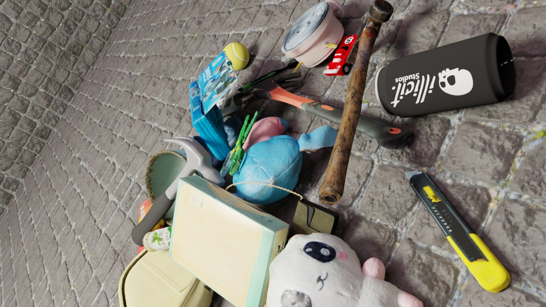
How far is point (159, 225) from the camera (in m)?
0.846
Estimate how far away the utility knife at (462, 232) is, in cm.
43.8
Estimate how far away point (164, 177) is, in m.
0.721
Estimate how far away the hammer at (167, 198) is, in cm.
72.4
